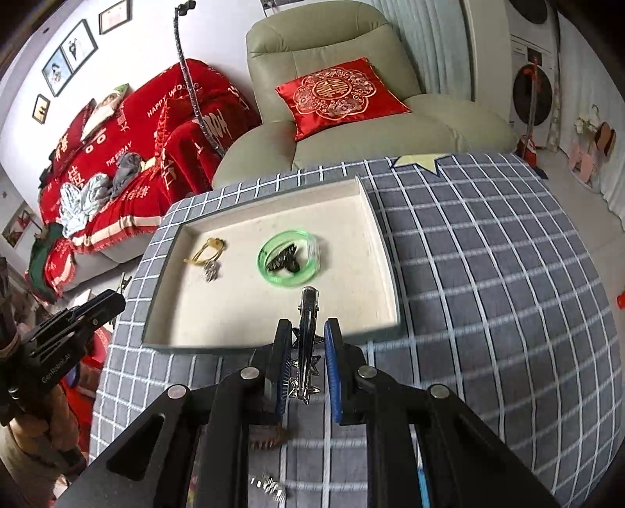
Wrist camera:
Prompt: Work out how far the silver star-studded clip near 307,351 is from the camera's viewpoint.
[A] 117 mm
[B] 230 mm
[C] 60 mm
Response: A

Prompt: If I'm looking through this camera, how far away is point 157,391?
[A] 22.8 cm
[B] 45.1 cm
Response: A

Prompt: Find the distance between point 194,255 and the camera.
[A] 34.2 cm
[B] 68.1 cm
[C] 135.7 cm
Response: A

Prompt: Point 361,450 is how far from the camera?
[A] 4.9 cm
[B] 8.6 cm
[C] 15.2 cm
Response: C

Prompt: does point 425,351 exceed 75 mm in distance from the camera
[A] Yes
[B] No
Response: A

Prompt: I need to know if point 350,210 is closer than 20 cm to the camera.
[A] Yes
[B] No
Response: B

